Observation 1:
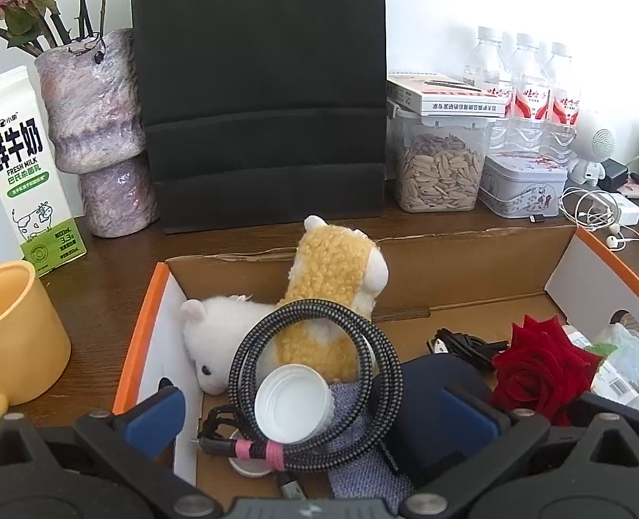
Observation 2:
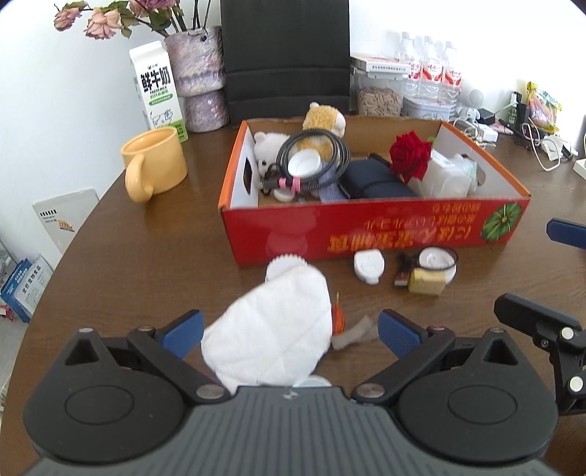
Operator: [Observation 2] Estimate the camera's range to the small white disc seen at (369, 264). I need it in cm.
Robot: Looks like 24 centimetres.
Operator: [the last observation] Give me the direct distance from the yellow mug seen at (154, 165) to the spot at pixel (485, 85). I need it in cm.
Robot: My estimate is 85 centimetres.
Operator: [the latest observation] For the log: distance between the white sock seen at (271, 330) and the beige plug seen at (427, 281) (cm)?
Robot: Around 14 centimetres.
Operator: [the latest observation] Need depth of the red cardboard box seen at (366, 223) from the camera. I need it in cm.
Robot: That's 23 centimetres.
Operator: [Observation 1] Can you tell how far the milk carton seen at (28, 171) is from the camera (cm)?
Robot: Maybe 33 centimetres.
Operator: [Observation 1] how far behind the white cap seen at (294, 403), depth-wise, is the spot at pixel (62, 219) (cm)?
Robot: 19 centimetres behind.
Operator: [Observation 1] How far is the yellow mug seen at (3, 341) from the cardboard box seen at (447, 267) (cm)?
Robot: 33 centimetres
